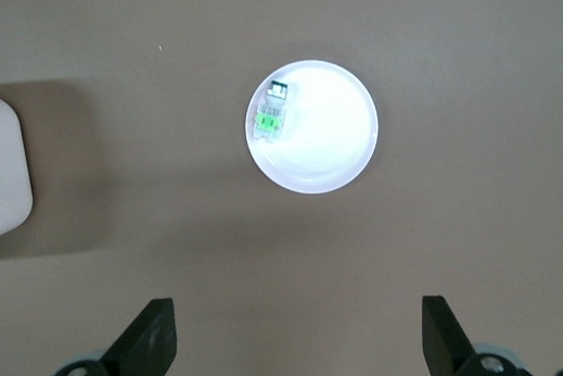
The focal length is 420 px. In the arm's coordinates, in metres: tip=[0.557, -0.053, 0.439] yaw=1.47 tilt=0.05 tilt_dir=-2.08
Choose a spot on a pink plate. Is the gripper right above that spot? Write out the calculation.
Pink plate: pixel (324, 150)
Where the gripper would land: (330, 163)
Error right in the image ≈ -0.008 m
Error up in the image ≈ 0.019 m
Image right, in the arm's axes = (cos(yaw), sin(yaw)) = (cos(1.47), sin(1.47)) = (0.101, 0.995)
Image up, in the arm's axes = (-sin(yaw), cos(yaw)) = (-0.995, 0.101)
Move = error right × image right + error up × image up = -0.008 × (0.101, 0.995) + 0.019 × (-0.995, 0.101) = (-0.020, -0.006) m
Goal = tip + move = (0.557, -0.053) + (-0.020, -0.006) = (0.537, -0.059) m
Length of the move = √((-0.020)² + (-0.006)²) = 0.021 m
Lined up (within 0.02 m)? 0.021 ≥ 0.02, so no
